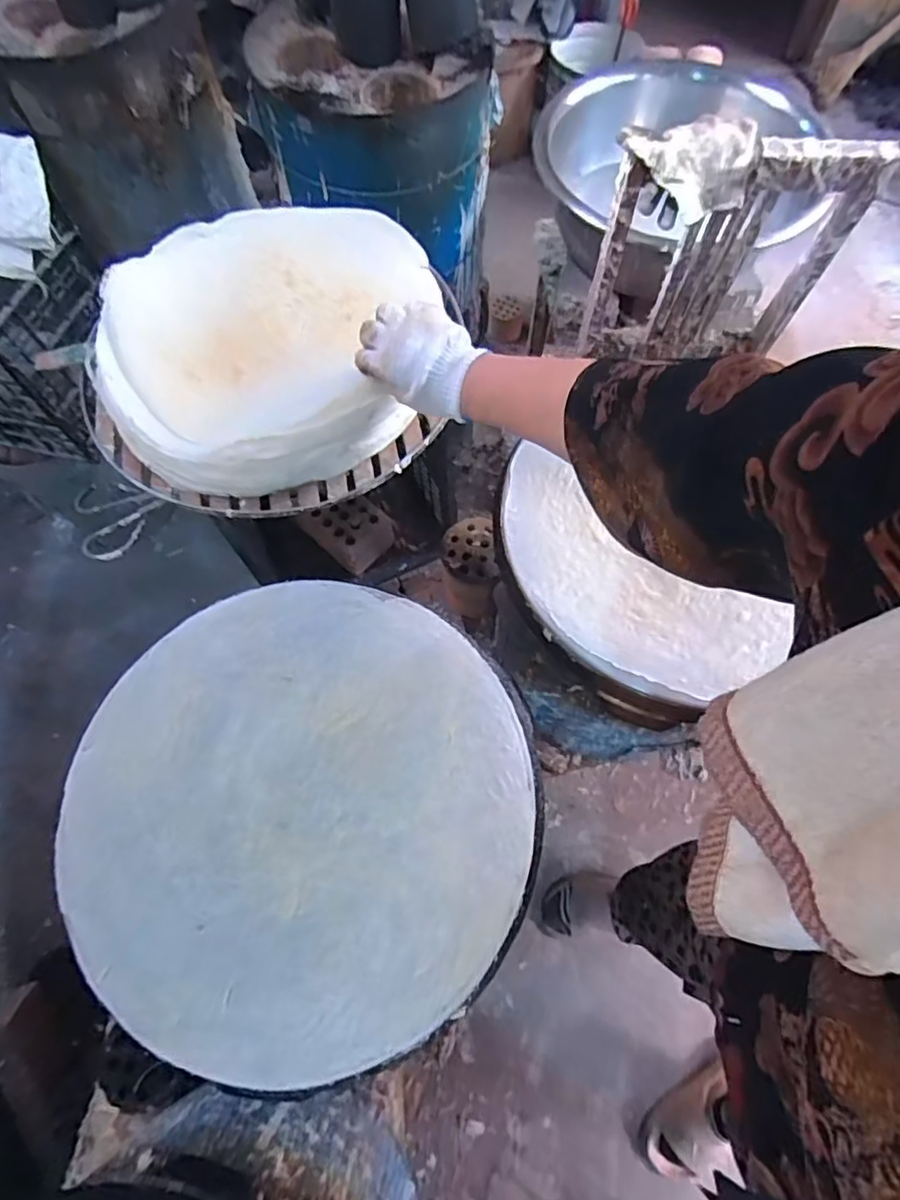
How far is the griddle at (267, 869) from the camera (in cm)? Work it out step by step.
Opposite edges: (293, 582), (293, 1095)
Physical span ~ 41.3 cm
Apparent span = 1095 - 582 = 513 px
Focal length ~ 600 px
Depth = focal length * physical span / apparent span = 600 * 41.3 / 513 = 48.3 cm
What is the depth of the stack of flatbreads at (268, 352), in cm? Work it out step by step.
Opposite edges: (102, 305), (444, 305)
Physical span ~ 39.6 cm
Apparent span = 444 - 102 = 342 px
Depth = focal length * physical span / apparent span = 600 * 39.6 / 342 = 69.5 cm
